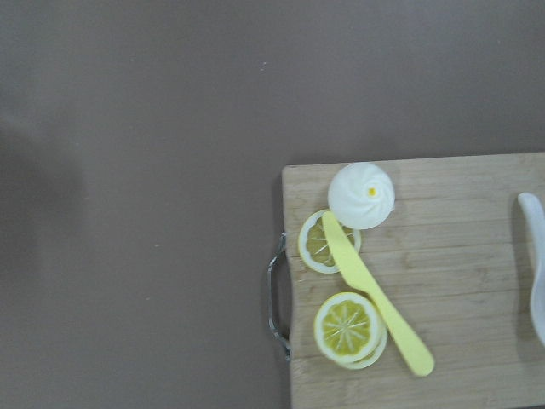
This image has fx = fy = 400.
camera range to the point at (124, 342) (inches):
13.9
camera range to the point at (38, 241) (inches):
14.0
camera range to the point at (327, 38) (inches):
15.6
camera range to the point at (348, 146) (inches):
15.3
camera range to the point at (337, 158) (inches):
15.2
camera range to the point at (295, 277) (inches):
14.1
